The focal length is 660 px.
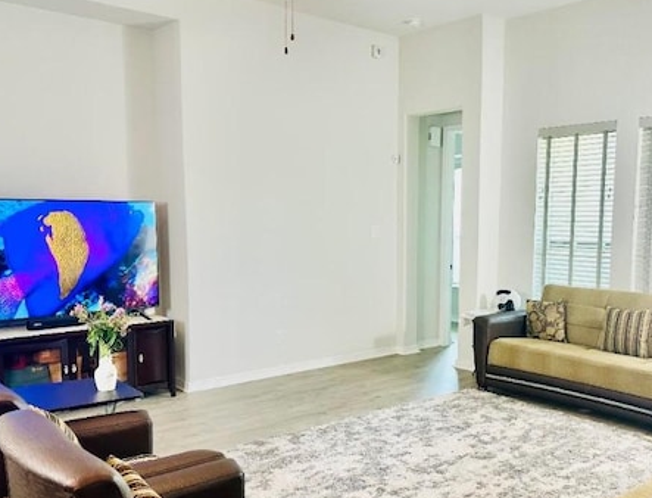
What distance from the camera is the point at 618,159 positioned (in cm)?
535

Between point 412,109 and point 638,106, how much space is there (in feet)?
7.42

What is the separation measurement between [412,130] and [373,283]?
1665 mm

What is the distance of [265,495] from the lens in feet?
11.0

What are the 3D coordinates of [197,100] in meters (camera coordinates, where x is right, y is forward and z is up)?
(-1.02, 5.51, 1.19)

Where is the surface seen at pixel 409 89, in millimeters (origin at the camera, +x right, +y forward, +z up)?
(868, 6780, 1629)

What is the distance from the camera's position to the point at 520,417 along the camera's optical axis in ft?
15.1

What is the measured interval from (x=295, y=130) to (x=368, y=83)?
1070mm

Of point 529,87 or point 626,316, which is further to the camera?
point 529,87

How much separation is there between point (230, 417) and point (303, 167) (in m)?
2.50

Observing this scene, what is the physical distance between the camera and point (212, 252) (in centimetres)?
564

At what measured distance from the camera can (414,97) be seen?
6727 millimetres

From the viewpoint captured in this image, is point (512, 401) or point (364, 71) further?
point (364, 71)

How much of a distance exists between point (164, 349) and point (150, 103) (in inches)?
82.1

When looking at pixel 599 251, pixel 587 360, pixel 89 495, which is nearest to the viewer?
pixel 89 495

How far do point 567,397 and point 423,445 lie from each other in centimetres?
137

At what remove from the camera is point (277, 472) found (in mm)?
3672

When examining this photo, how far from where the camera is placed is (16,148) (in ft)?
17.0

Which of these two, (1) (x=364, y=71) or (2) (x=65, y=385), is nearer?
(2) (x=65, y=385)

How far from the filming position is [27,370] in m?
4.75

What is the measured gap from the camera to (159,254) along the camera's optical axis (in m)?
5.79

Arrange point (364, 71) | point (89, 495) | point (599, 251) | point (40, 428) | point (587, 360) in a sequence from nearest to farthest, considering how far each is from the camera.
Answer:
point (89, 495), point (40, 428), point (587, 360), point (599, 251), point (364, 71)

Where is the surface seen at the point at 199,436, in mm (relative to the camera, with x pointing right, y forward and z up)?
(-834, 4359, -1245)
